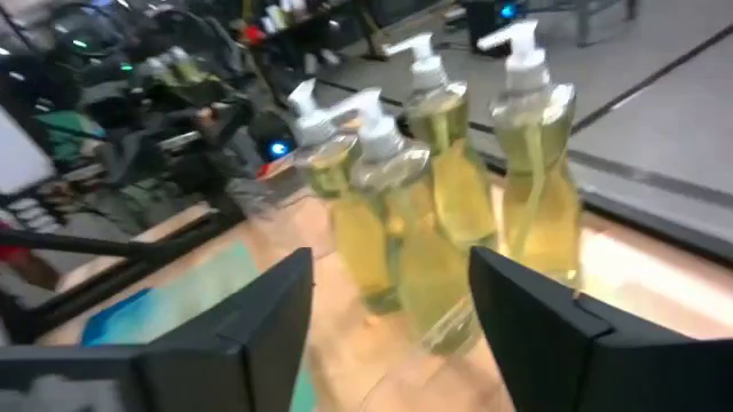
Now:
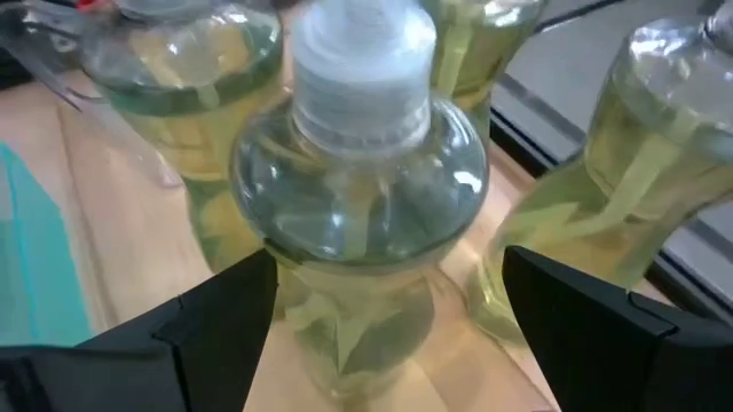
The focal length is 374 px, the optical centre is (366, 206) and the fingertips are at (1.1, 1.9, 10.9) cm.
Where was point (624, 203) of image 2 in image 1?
[539, 168]
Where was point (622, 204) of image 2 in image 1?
[539, 169]
